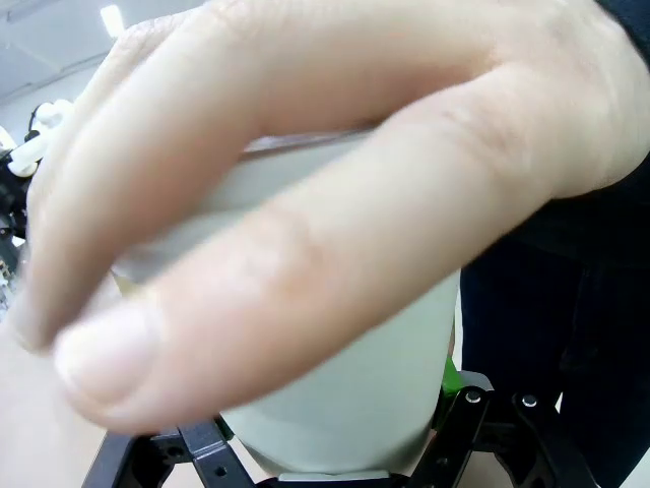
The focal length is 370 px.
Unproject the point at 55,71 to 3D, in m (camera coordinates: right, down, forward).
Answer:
(-3.932, -2.619, 3.859)

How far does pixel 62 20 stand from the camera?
269.8 centimetres

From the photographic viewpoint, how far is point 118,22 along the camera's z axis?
11.273 feet

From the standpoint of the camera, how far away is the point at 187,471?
0.224 m

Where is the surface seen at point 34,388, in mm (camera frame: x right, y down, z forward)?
(-357, 168, 327)

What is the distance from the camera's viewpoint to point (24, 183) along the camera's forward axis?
0.323 m

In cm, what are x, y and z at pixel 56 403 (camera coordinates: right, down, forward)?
(-29.5, 16.6, 30.3)

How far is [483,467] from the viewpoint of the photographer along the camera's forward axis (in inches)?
7.36

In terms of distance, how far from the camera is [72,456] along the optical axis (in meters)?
0.235

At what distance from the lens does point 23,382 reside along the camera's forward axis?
339 millimetres

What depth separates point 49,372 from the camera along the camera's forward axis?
1.170 feet

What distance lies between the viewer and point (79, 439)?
0.256 metres
